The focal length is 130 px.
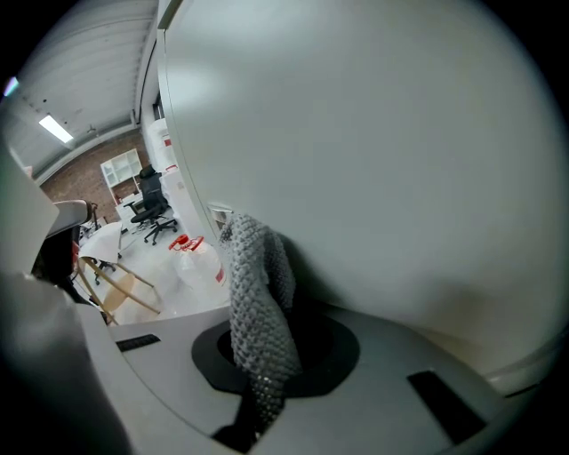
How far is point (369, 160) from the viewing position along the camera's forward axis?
0.108ft

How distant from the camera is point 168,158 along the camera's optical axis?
0.855 m

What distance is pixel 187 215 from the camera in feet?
3.488

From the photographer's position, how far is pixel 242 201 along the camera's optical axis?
3.83 inches

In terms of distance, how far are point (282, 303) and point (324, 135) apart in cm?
9.2

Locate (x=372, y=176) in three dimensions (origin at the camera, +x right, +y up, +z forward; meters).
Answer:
(0.027, 0.016, 0.035)

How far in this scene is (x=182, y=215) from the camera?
40.69 inches

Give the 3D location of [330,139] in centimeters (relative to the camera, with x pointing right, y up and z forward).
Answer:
(1.4, 2.8, 3.6)

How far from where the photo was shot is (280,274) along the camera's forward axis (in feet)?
0.273

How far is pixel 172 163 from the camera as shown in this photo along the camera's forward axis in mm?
887

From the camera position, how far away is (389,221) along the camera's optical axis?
3.8 centimetres

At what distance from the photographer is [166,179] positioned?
86.9 centimetres

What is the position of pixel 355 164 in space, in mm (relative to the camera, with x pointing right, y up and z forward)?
(22, 20, 36)
